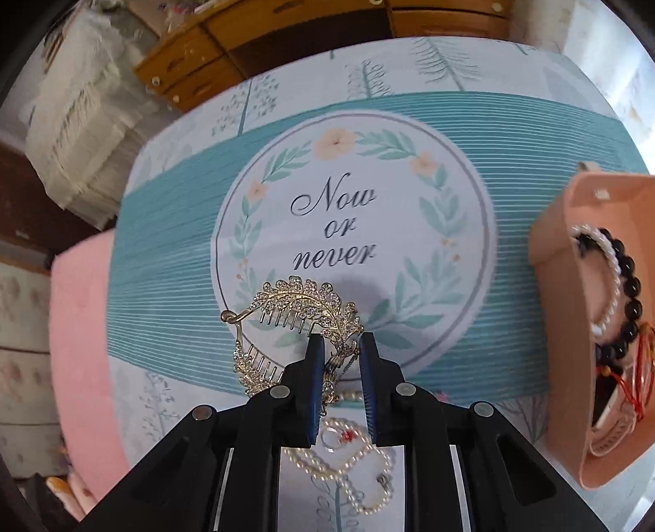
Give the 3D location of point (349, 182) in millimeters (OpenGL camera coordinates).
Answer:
(14, 58, -168)

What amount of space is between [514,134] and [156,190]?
14.69 inches

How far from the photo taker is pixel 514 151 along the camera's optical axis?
5.25 inches

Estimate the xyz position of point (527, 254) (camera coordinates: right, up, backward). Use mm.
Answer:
(121, 9, -120)

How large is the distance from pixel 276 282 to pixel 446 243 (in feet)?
0.364

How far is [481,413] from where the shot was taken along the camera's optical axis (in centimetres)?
5.8

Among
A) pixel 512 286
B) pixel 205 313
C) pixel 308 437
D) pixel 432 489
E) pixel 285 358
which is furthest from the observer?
pixel 205 313

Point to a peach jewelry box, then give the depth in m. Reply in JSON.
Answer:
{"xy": [553, 244], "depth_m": 0.099}

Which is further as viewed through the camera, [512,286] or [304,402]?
[512,286]

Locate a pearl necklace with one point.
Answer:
[351,461]

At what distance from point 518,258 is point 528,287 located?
0.062 feet

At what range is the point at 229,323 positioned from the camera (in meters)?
0.175

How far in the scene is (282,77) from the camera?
0.227 metres

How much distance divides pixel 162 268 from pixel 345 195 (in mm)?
190

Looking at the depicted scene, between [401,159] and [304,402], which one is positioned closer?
[304,402]

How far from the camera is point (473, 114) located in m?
0.149

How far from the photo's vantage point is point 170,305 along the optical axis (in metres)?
0.203

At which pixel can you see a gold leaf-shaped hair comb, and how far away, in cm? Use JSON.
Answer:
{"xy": [295, 311], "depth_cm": 14.8}

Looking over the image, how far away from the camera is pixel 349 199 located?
16.4cm

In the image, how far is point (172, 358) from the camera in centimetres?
19.0
